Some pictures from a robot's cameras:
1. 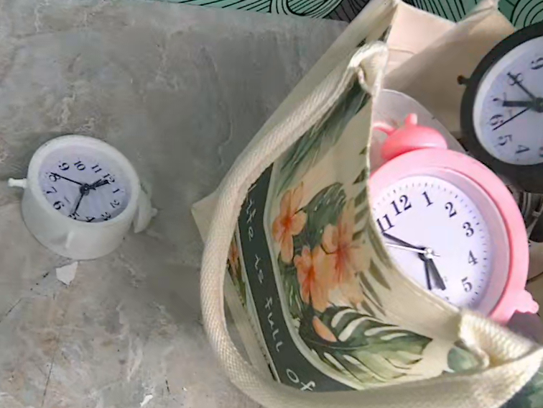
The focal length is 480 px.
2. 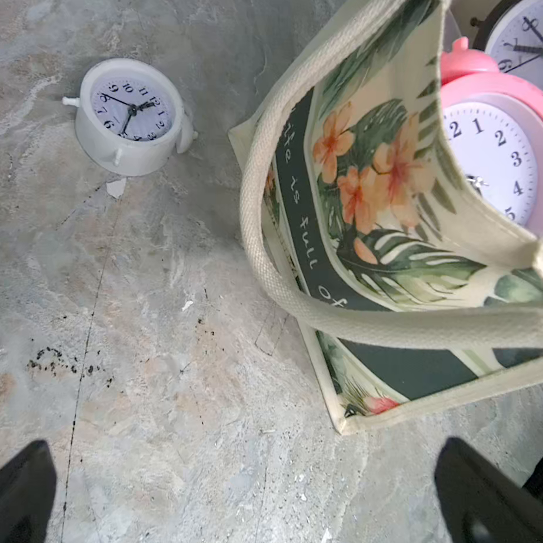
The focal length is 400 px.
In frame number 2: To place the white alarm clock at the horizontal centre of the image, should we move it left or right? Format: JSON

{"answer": "right"}

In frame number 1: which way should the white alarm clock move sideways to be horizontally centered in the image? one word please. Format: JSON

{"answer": "right"}

